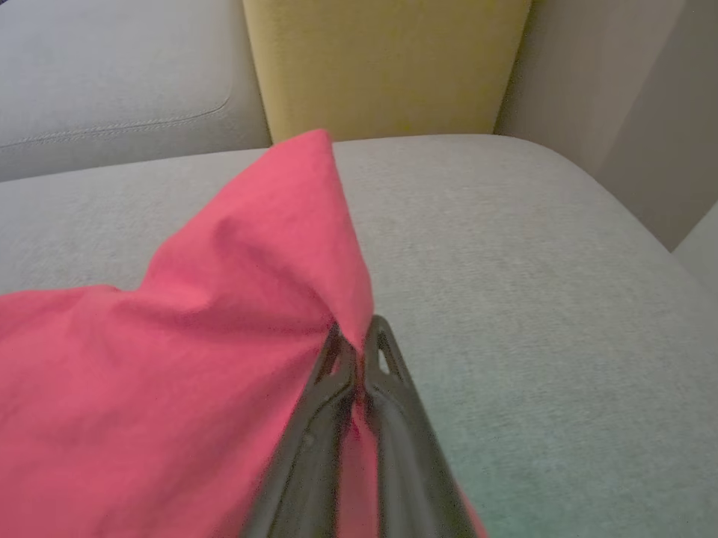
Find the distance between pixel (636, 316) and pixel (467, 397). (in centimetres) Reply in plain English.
Pixel (467, 397) lies at a distance from pixel (636, 316) of about 12.8 centimetres.

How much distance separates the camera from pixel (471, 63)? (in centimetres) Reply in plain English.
Relative to the camera, pixel (471, 63) sits at a depth of 44.3 centimetres.

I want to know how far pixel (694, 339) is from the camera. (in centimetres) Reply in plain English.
The estimated depth of pixel (694, 339) from the camera is 21.3 centimetres.

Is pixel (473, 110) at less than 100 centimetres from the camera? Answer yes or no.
Yes

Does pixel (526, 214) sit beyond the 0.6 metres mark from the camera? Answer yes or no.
No

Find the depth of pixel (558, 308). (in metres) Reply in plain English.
From the lens, pixel (558, 308) is about 0.222 metres away.

